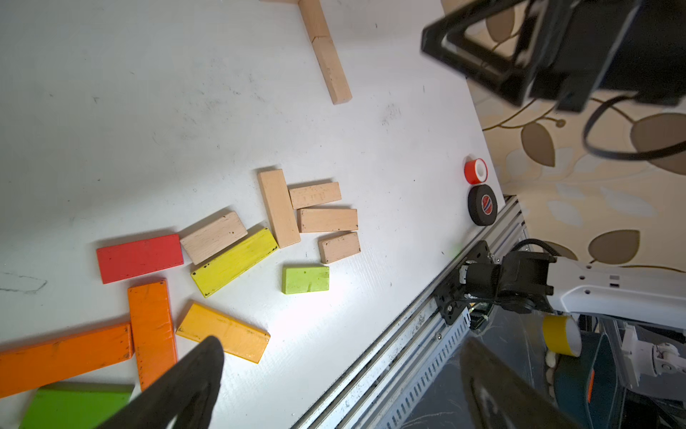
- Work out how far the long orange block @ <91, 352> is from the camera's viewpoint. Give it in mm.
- 198 mm
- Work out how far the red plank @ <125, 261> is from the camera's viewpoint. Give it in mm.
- 213 mm
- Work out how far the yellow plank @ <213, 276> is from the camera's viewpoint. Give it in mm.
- 248 mm
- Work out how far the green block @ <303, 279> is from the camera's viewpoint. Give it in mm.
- 298 mm
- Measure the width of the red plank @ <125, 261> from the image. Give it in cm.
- 2.9 cm
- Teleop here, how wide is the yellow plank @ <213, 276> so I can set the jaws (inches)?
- 1.1 in
